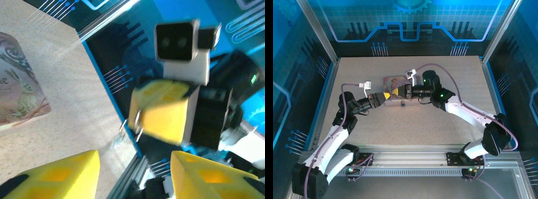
Q: Which way should the end effector shift to line up with the pink picture-printed tin at pixel (21, 91), left or right? Tell me briefly.
A: Left for the pink picture-printed tin at pixel (21, 91).
Q: How deep is the pink picture-printed tin at pixel (21, 91) relative to the fingertips, in the gripper's pointing direction, in cm? Tell me briefly.
A: About 18.4 centimeters.
